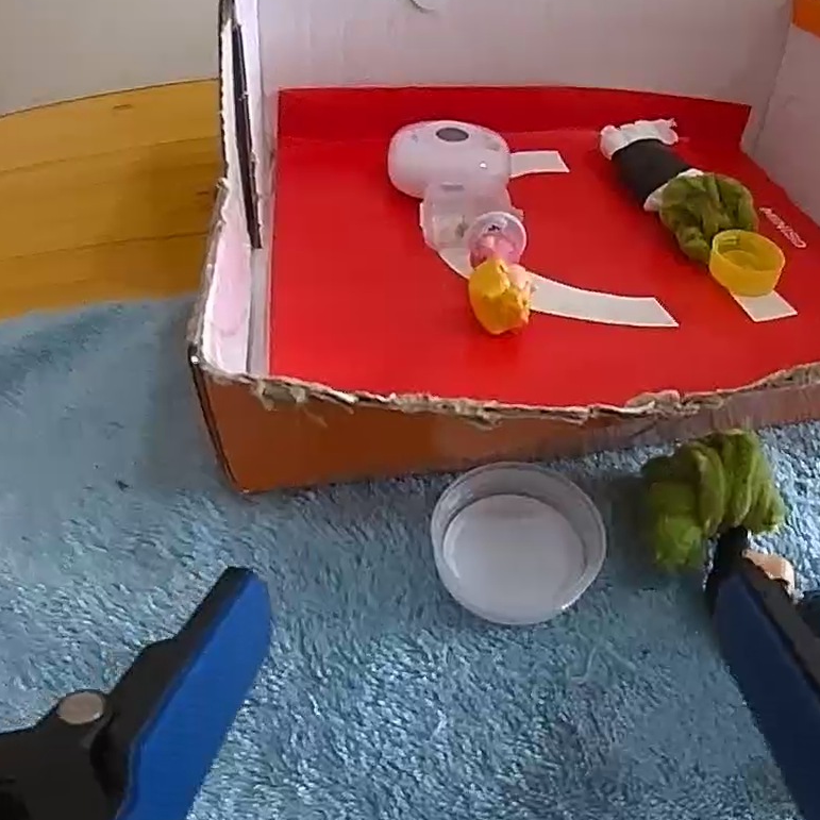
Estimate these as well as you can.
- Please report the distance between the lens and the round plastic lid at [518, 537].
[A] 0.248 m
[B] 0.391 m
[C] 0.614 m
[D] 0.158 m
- [D] 0.158 m
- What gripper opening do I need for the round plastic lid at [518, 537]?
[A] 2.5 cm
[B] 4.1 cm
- [B] 4.1 cm
